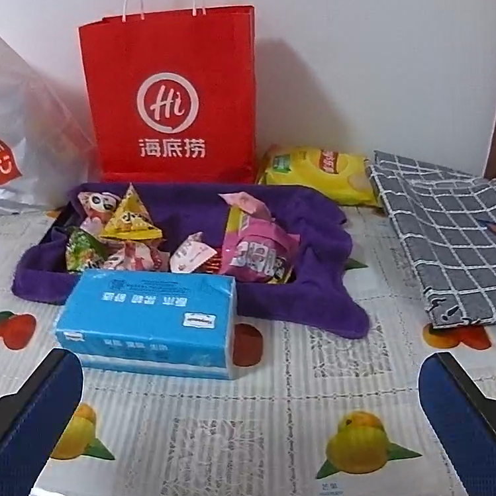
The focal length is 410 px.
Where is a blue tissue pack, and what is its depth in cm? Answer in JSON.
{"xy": [163, 324], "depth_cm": 32.8}
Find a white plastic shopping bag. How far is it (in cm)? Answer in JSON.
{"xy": [5, 138], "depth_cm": 48.5}
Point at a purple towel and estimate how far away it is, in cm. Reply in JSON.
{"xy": [318, 300], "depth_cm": 38.9}
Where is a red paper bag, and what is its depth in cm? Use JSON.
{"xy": [167, 79], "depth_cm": 48.6}
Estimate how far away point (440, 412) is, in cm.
9.3
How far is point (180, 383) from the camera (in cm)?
34.4
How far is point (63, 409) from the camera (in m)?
0.09
